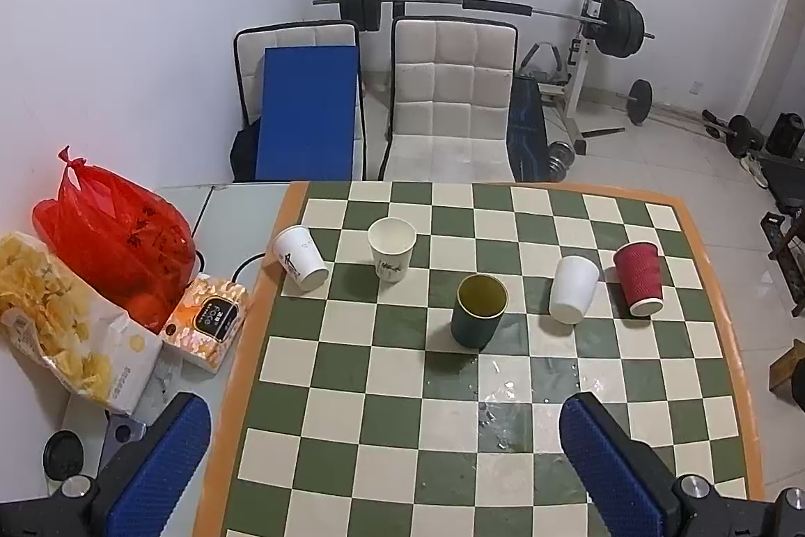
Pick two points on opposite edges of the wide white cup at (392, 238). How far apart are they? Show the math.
True span: about 10.0 cm
Edge pixels: (387, 217), (402, 278)
Span in the image = sqrt((402 - 387)^2 + (278 - 217)^2) = 63 px
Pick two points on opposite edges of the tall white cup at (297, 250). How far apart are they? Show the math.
True span: about 10.9 cm
Edge pixels: (284, 230), (319, 286)
Span in the image = sqrt((319 - 284)^2 + (286 - 230)^2) = 66 px
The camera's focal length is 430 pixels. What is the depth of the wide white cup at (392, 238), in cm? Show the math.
Depth = focal length * true span / span in the image = 430 * 10.0 / 63 = 68.3 cm
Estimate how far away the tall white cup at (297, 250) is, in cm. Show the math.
Depth = focal length * true span / span in the image = 430 * 10.9 / 66 = 71.0 cm
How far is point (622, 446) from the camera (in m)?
0.083
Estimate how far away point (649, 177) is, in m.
1.974
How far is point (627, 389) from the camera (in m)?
0.573
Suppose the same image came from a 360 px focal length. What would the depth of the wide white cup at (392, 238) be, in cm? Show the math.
Depth = focal length * true span / span in the image = 360 * 10.0 / 63 = 57.1 cm
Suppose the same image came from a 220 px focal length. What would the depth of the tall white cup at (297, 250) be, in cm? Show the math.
Depth = focal length * true span / span in the image = 220 * 10.9 / 66 = 36.3 cm
